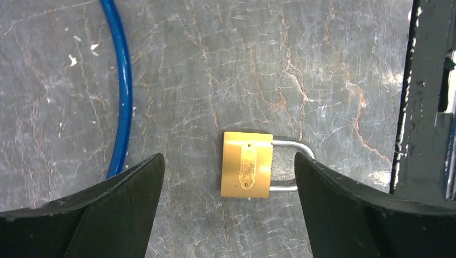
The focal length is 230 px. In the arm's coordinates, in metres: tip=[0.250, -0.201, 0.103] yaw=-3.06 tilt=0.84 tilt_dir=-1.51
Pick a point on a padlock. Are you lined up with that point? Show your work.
Padlock: at (247, 146)
Where the gripper would land if lowered vertically: (227, 144)
Offset right in the picture ≈ 0.020 m
Offset up in the picture ≈ -0.002 m
Picture right, in the arm's axes = (cos(yaw), sin(yaw)) = (cos(-3.06), sin(-3.06)) = (-0.997, -0.082)
Picture up, in the arm's axes = (-sin(yaw), cos(yaw)) = (0.082, -0.997)
Move = offset right · picture right + offset up · picture up = 0.020 · (-0.997, -0.082) + (-0.002) · (0.082, -0.997) = (-0.020, 0.000) m
Goal = tip + move = (0.250, -0.201) + (-0.020, 0.000) = (0.230, -0.201) m
Length of the move = √((-0.020)² + 0.000²) = 0.02000 m
Lined up (within 0.02 m)? 0.02000 ≥ 0.02, so no
